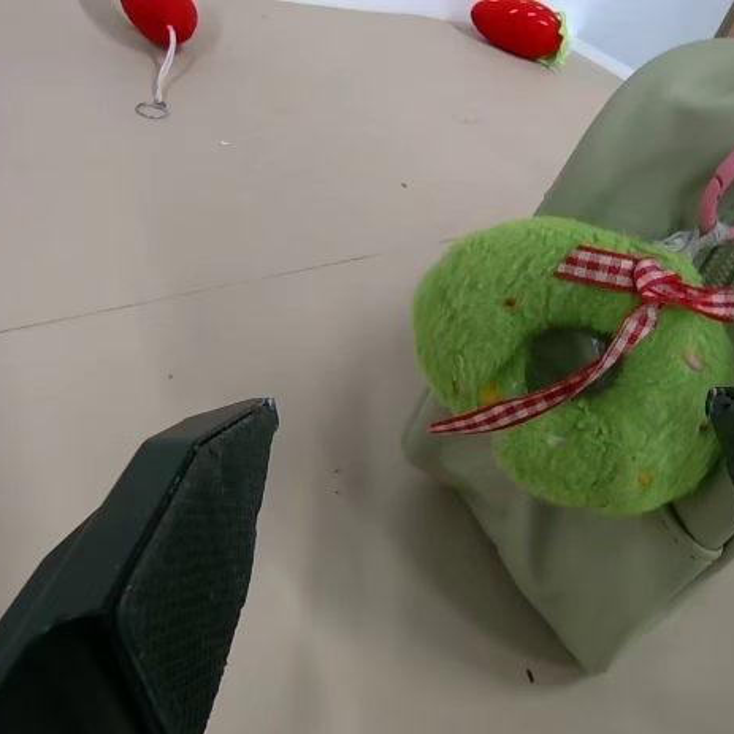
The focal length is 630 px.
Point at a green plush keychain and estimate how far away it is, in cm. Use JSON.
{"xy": [528, 297], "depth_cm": 13.1}
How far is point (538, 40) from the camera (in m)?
0.68
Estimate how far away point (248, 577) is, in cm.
8.6
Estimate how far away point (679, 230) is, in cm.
13.8
